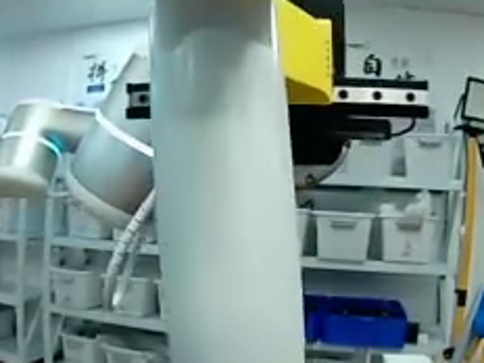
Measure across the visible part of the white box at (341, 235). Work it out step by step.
Physical size ≈ 25.0 cm
Edges: (318, 235), (370, 235)
Size in pixels = 370 − 318 = 52 px
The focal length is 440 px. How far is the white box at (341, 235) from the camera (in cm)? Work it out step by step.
Depth = focal length × physical size ÷ size in pixels = 440 × 25.0 ÷ 52 = 211.5 cm
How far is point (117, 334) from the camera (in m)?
2.686
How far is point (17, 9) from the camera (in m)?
2.751
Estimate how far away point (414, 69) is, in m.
2.605
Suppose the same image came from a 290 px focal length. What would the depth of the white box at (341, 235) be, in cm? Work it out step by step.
Depth = focal length × physical size ÷ size in pixels = 290 × 25.0 ÷ 52 = 139.4 cm
